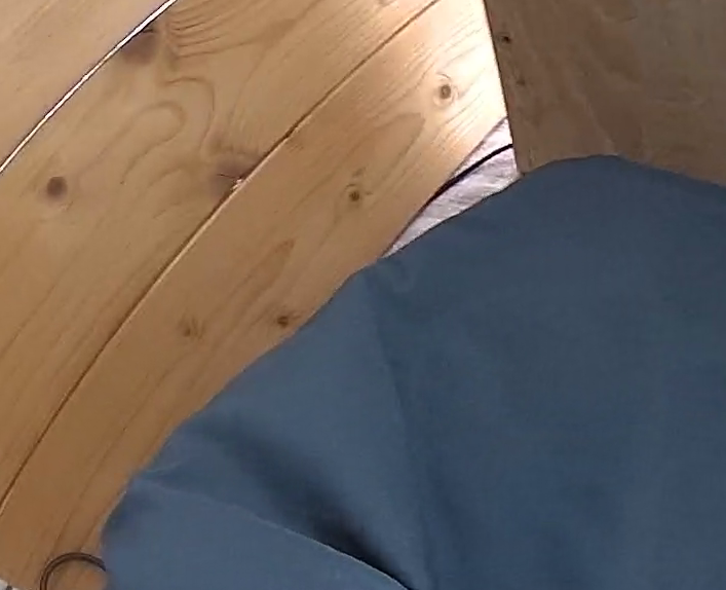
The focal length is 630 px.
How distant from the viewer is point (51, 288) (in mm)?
325

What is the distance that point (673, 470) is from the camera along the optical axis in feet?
0.495

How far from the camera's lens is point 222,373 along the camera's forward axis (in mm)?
401

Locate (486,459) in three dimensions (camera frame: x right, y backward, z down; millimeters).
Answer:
(32, -160, 43)

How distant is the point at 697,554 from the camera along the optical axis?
13.7cm

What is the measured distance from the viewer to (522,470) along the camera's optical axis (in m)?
0.157

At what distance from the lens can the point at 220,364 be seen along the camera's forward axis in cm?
40.0

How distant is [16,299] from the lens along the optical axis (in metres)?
0.314

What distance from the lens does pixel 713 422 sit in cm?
15.7

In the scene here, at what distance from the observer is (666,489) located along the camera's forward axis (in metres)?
0.148

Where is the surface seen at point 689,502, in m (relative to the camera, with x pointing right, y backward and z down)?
(0.087, -0.145, 0.052)

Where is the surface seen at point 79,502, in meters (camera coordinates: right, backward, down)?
(-0.182, -0.356, 0.120)
